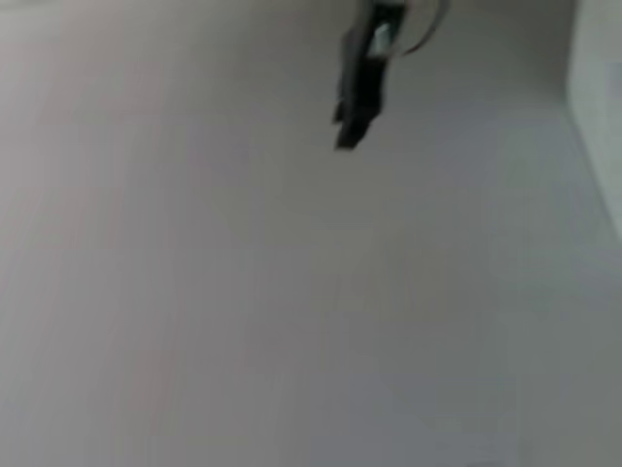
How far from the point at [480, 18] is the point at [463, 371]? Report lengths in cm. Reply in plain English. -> My estimate is 53.2 cm.
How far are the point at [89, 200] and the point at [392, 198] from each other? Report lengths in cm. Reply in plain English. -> That's roughly 38.6 cm.
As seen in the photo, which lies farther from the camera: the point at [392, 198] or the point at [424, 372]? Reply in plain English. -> The point at [392, 198] is further.
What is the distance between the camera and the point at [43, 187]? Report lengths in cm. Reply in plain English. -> 79.5 cm, roughly.
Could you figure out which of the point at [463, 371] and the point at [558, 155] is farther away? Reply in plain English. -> The point at [558, 155] is more distant.
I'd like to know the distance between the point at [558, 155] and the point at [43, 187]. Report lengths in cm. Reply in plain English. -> About 65.0 cm.
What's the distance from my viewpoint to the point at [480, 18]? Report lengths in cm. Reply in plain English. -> 84.7 cm from the camera.
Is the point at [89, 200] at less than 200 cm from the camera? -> Yes.
